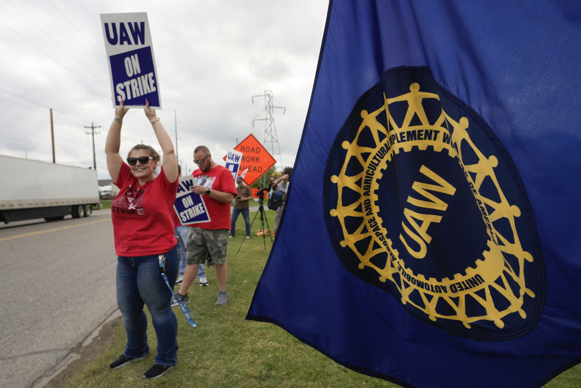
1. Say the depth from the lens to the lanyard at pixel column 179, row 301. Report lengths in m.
2.51
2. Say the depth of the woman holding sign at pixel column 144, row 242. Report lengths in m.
2.63
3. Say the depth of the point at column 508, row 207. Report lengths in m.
1.47
